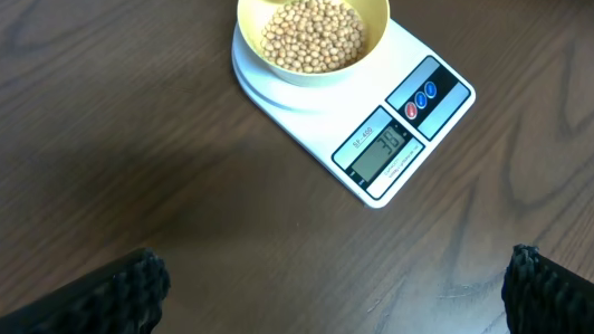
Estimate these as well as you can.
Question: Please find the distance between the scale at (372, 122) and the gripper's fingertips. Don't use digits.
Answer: Nine inches

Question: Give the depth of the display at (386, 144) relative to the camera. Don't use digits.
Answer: Twelve inches

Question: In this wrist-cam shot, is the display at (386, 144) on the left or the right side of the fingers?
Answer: Right

